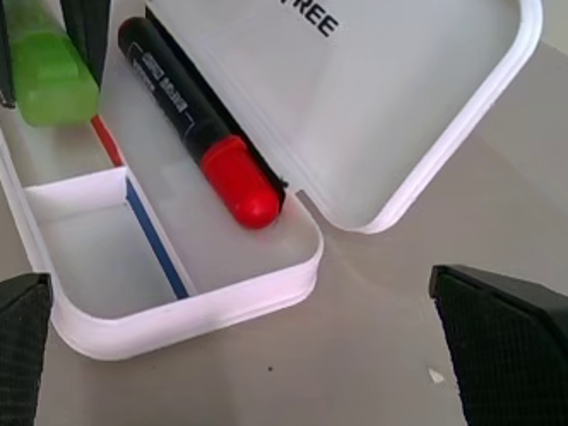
Looking through the camera, the red marker near (185,118) is about 0.252 m away.
The z-distance from the camera to pixel (228,421) is 0.187 m.
Of pixel (224,331) and pixel (556,370), the one sitting further away is pixel (224,331).
